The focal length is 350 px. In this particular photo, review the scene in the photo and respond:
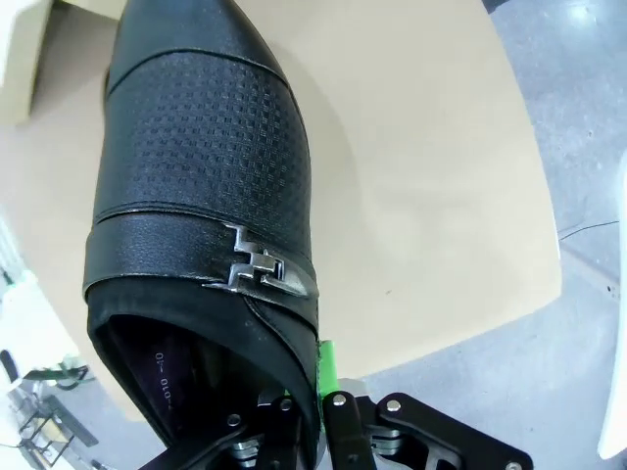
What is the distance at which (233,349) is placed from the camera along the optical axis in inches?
3.51

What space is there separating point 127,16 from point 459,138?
260 millimetres

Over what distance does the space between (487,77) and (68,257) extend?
1.570 ft

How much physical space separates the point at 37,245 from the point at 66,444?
2.563 m

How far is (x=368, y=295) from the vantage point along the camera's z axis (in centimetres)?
33.1

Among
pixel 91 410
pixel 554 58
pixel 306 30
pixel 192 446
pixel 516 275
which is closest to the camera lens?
pixel 192 446

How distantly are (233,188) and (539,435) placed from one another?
6.896ft

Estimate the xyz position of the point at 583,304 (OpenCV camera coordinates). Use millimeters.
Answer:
(1155, 265, 1199)

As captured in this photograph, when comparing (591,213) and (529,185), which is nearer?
(529,185)

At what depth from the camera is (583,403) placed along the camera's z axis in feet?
4.450

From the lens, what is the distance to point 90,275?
9.2cm

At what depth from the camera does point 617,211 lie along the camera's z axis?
1.074 m

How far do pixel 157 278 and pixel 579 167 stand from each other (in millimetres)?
1453

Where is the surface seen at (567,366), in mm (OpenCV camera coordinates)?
(1191, 584, 1295)

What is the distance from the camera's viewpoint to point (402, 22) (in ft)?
0.822

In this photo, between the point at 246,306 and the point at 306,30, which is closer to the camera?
the point at 246,306

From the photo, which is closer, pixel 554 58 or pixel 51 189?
pixel 51 189

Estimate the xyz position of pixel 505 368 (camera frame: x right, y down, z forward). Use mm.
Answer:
(834, 551, 1329)

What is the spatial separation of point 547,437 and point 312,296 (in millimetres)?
2121

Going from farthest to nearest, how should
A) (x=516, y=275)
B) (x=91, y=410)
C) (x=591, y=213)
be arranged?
(x=91, y=410), (x=591, y=213), (x=516, y=275)

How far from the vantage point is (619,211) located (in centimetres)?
107.1

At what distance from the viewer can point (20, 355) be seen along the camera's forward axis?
0.394 m

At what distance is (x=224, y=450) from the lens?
3.30 inches
